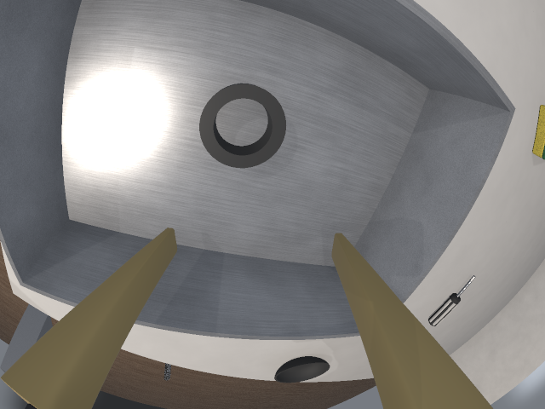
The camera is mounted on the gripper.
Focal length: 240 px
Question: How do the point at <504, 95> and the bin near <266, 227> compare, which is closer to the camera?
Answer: the point at <504, 95>

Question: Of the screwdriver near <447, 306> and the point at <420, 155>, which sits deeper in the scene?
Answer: the screwdriver near <447, 306>

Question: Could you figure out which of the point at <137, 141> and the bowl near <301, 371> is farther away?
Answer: the bowl near <301, 371>

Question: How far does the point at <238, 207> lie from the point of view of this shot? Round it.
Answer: 7 inches

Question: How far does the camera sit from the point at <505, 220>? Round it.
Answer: 10 inches

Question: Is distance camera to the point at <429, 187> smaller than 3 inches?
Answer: no

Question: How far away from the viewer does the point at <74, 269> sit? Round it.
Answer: 5 inches

